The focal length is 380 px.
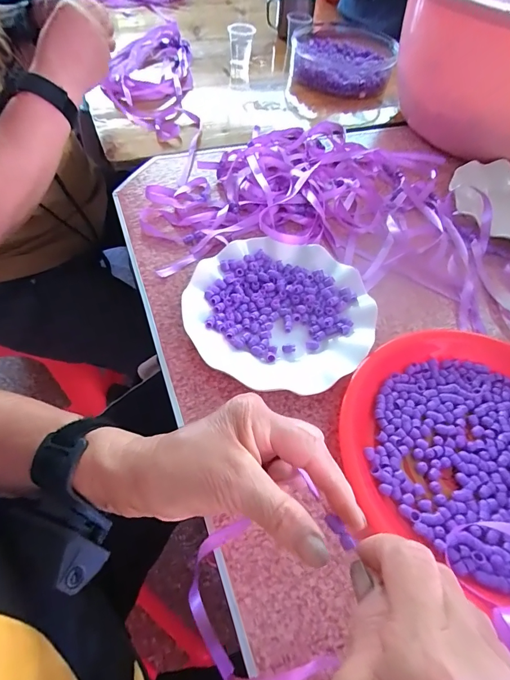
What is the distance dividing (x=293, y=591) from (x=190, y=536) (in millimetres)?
756

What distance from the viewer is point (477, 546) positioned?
27.6cm

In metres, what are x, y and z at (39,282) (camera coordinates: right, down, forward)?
(-0.334, -0.088, 0.593)

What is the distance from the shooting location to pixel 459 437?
32.2 centimetres

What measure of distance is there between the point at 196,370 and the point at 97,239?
414 mm

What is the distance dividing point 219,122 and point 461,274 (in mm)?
485

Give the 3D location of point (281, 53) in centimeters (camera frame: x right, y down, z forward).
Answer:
(6.0, -65.1, 87.3)

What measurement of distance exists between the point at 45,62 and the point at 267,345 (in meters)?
0.413

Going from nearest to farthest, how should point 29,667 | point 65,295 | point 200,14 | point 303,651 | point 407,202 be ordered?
1. point 29,667
2. point 303,651
3. point 407,202
4. point 65,295
5. point 200,14

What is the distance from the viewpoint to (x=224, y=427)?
22.0 centimetres

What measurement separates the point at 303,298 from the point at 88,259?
401 mm

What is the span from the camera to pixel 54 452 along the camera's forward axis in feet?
0.763

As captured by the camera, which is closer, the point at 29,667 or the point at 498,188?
the point at 29,667

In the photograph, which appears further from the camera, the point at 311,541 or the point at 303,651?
the point at 303,651

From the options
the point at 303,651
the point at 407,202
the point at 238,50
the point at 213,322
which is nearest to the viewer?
the point at 303,651

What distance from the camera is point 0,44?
500 millimetres

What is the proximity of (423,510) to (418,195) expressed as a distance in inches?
16.40

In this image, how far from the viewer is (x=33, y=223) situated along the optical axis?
554 millimetres

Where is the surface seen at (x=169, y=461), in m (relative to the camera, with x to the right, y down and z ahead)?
(-0.047, 0.068, 0.214)

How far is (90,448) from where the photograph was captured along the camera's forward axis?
0.232 metres

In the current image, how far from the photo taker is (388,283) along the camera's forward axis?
0.434m

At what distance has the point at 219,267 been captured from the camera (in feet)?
1.325

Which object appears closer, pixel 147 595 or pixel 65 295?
pixel 65 295
